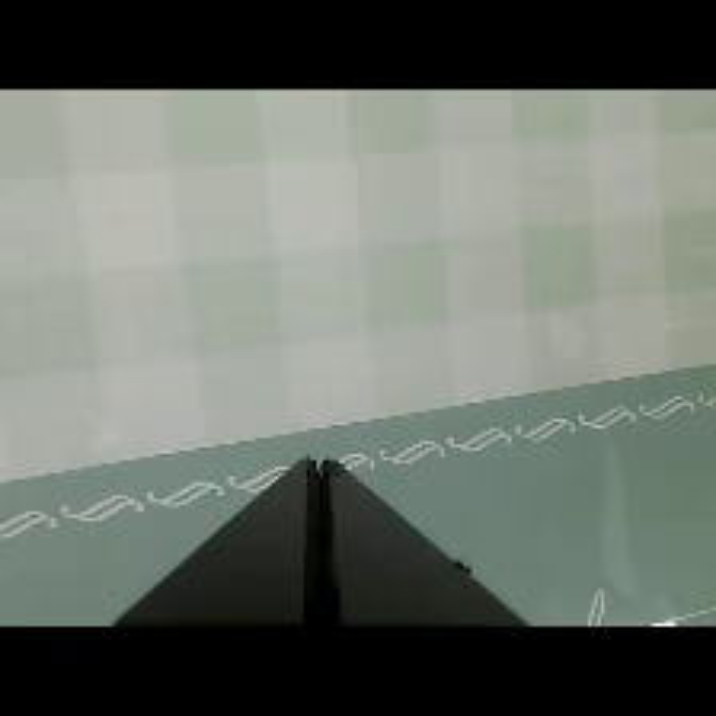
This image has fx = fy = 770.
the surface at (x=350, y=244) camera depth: 33.5 cm
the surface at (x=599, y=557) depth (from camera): 38.6 cm
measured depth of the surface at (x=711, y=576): 40.6 cm
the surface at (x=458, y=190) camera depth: 34.6 cm
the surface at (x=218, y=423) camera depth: 32.8 cm
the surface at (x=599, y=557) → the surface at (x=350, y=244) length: 20.2 cm
